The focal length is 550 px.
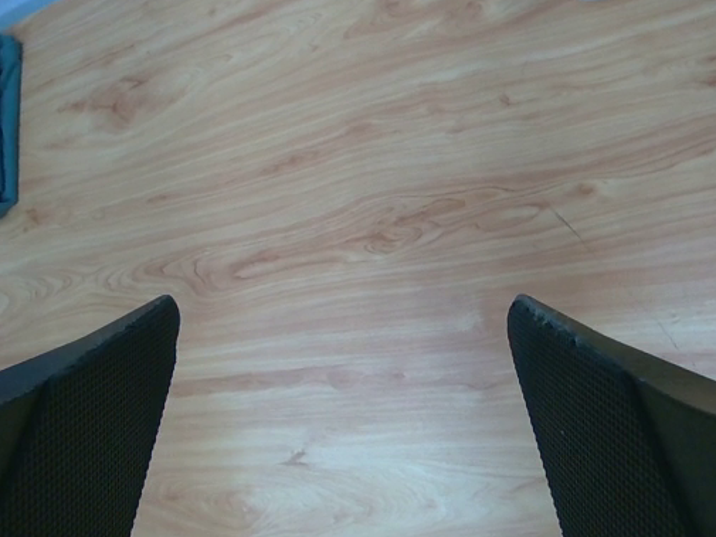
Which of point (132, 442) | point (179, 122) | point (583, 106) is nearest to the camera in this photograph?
point (132, 442)

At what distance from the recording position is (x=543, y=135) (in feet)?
1.211

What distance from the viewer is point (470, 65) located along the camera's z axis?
39.2cm

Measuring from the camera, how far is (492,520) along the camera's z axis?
375 mm

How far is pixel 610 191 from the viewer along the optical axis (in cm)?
35.1

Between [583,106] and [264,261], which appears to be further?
[264,261]

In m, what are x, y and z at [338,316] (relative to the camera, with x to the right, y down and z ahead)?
(-0.015, 0.037, 0.430)

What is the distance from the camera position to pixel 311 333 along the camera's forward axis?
1.441 ft

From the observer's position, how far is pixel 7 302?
1.977 ft

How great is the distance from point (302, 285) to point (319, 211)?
0.061 metres

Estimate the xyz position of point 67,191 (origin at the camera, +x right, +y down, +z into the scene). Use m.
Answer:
(-0.309, -0.081, 0.571)

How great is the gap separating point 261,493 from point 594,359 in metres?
0.406

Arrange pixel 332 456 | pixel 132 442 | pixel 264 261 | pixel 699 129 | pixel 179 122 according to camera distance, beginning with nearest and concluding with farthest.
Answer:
pixel 132 442 < pixel 699 129 < pixel 332 456 < pixel 264 261 < pixel 179 122

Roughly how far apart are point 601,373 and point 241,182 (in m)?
0.412

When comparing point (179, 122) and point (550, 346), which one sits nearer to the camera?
point (550, 346)

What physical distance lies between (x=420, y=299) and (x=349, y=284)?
5.8cm

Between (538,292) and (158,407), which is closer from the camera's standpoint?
(158,407)

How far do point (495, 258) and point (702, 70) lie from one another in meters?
0.171

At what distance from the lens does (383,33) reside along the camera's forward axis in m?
0.421

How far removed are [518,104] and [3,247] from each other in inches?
22.54

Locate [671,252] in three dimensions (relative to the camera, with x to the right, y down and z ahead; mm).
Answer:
(191, -10, 335)

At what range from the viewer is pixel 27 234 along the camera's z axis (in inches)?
23.39

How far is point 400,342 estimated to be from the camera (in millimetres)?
407
